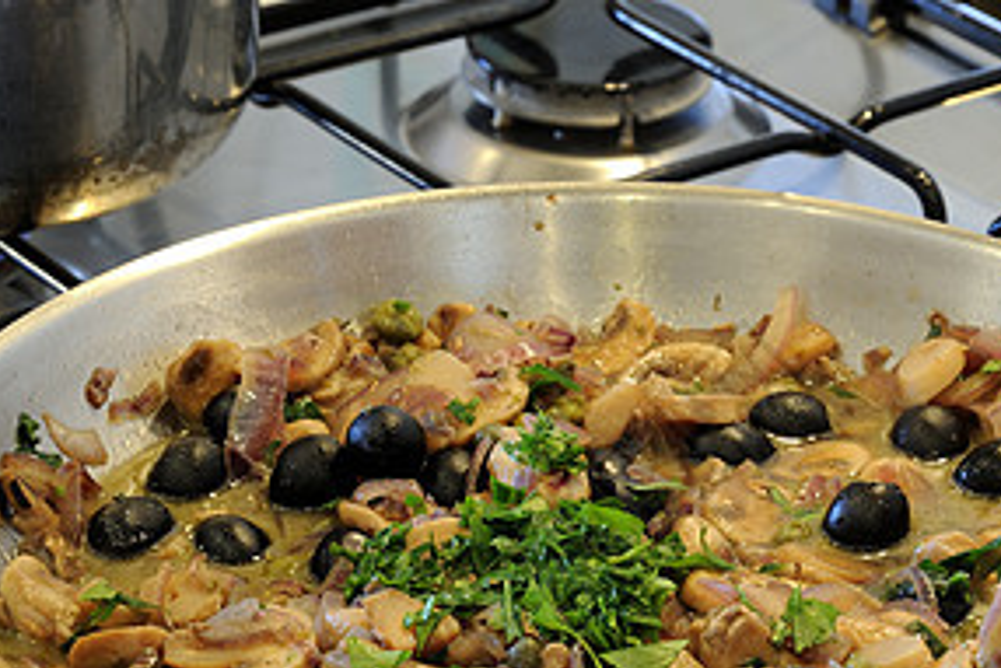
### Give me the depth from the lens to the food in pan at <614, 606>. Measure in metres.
0.568 m

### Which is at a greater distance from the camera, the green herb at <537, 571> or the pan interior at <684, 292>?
The pan interior

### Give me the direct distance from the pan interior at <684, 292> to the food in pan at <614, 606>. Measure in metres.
0.118 m

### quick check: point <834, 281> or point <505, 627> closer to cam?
Point <505, 627>

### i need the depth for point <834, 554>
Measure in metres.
0.609 m

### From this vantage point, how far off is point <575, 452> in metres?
0.616 m

